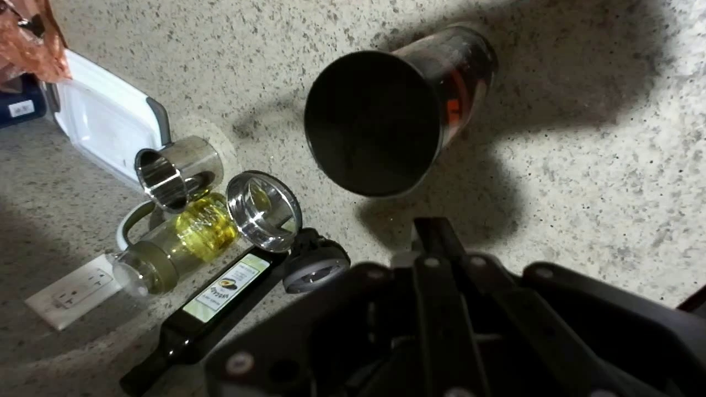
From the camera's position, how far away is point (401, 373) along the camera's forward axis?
0.085 metres

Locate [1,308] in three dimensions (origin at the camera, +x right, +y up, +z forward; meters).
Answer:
(-0.463, -0.143, 0.529)

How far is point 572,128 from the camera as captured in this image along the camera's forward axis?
1.216 feet

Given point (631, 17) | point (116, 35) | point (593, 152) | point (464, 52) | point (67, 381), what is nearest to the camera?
point (464, 52)

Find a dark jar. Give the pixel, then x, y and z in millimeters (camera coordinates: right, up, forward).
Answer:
(461, 78), at (66, 76, 255)

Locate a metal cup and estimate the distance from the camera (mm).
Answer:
[185, 171], 589 mm

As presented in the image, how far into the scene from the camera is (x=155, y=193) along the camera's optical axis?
610 millimetres

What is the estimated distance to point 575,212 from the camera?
0.403 metres

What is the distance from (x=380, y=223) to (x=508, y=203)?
0.549ft

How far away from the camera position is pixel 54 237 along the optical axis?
0.622m

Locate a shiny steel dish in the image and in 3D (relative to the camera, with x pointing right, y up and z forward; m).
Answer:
(265,212), at (-0.140, -0.021, 0.621)

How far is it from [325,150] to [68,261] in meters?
0.567

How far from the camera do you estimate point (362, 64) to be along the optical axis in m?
0.205

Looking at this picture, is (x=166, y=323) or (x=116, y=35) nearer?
(x=166, y=323)

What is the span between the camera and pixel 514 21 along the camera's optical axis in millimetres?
355

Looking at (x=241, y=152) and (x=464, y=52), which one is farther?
(x=241, y=152)

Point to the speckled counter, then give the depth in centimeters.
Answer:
(584, 203), 39.6 centimeters

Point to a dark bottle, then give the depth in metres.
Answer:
(207,314), 0.525 metres

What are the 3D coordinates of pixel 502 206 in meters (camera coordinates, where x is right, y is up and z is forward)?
(0.159, -0.008, 0.438)

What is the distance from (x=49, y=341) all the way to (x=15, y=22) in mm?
482

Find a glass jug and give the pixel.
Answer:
(174, 241)

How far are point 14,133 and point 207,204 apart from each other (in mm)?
447

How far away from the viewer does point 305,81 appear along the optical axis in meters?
0.489
